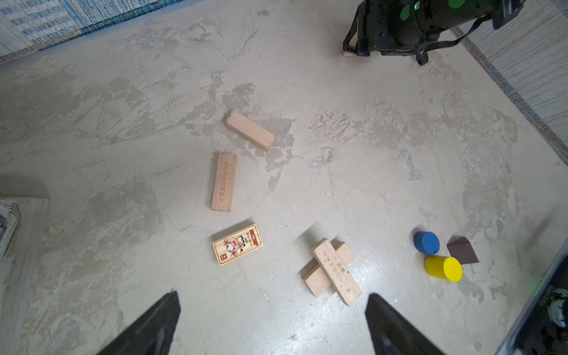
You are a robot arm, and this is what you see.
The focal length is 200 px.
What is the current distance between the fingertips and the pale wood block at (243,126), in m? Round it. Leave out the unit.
0.24

